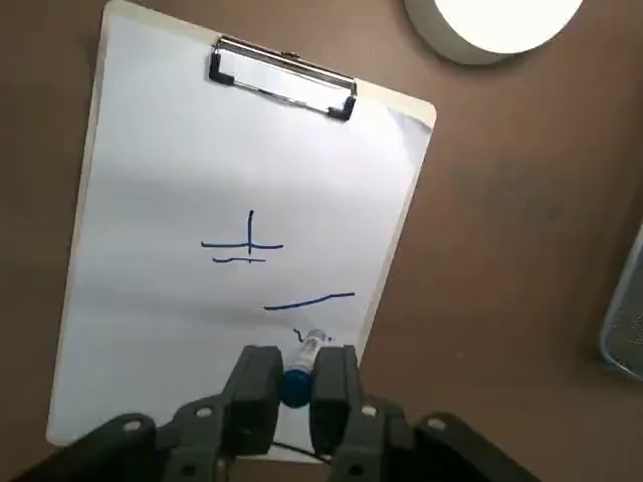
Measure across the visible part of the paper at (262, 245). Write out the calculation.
Actual size ≈ 22.1 cm
Edge pixels: (75, 220), (390, 263)
Apparent size = sqrt((390 - 75)^2 + (263 - 220)^2) = 318 px
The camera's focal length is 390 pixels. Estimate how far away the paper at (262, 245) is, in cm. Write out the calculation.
Distance = focal length * actual size / apparent size = 390 * 22.1 / 318 = 27.1 cm
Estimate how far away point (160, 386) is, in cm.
29.2
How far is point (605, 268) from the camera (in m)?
0.345
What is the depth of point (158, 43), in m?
0.235
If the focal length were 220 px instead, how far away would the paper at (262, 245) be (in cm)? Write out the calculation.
Distance = focal length * actual size / apparent size = 220 * 22.1 / 318 = 15.3 cm
